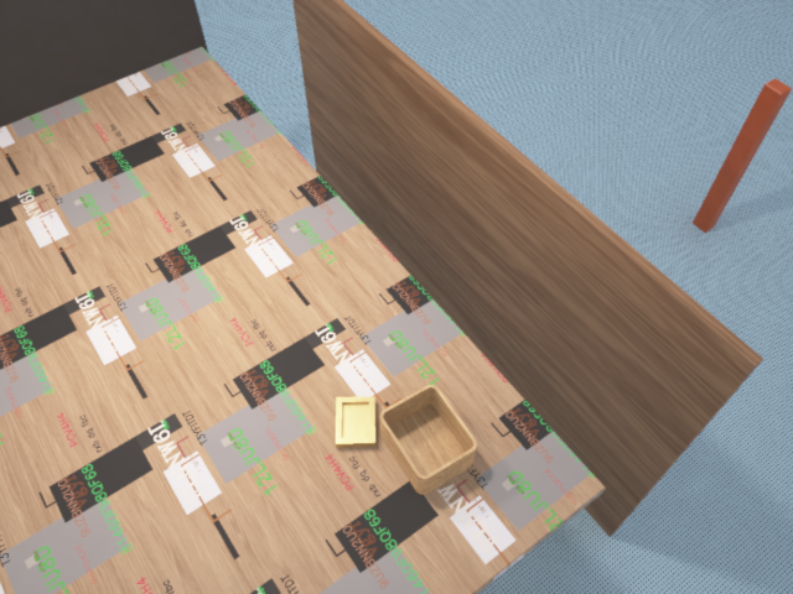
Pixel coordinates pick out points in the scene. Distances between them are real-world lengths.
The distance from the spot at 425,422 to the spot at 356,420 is 4 in.
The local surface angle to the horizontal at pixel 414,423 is 0 deg.
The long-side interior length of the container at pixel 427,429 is 5 in.
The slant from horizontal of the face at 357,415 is 0 deg.
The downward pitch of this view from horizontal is 55 deg.
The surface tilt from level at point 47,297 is 0 deg.
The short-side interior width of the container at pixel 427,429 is 4 in.
